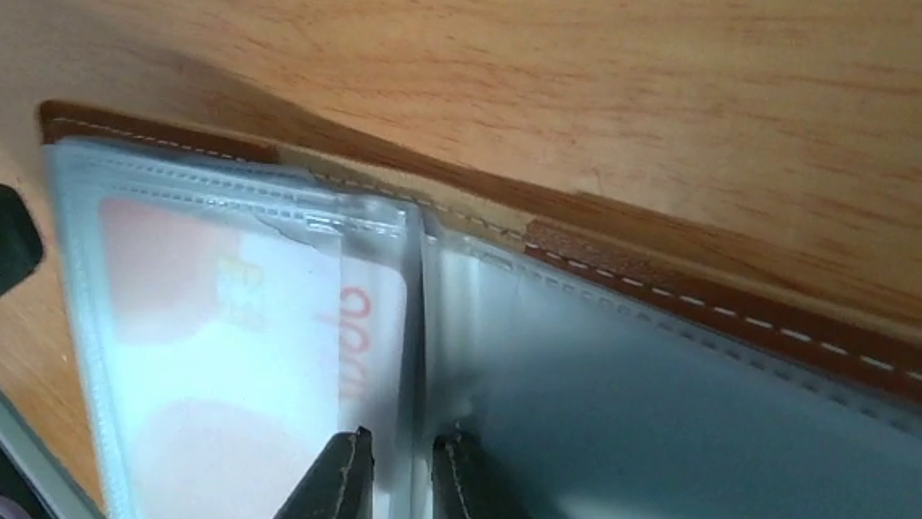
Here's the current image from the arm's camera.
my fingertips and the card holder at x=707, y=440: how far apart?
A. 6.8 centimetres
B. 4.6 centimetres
B.
